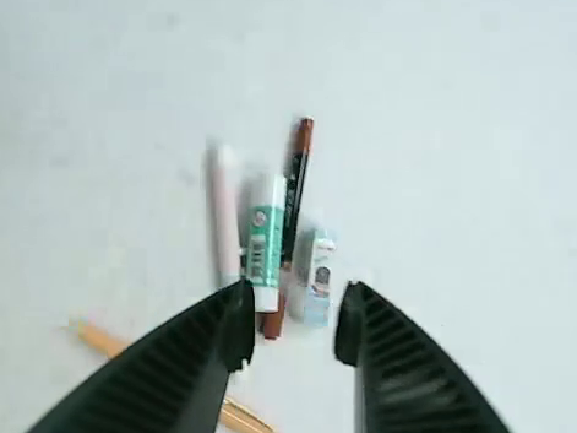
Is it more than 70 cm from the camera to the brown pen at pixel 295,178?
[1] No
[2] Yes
[1] No

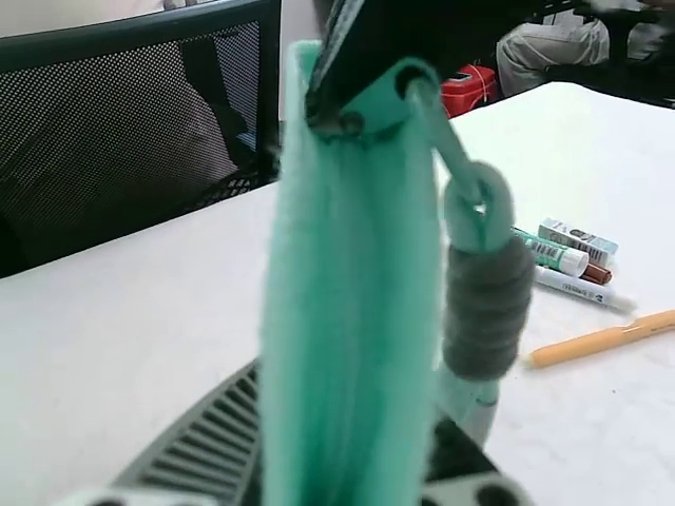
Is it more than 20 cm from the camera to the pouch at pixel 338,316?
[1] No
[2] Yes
[1] No

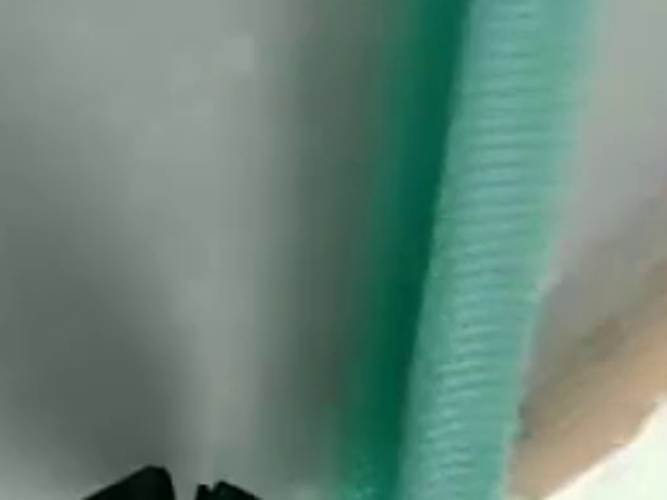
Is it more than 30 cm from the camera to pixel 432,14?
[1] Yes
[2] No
[2] No

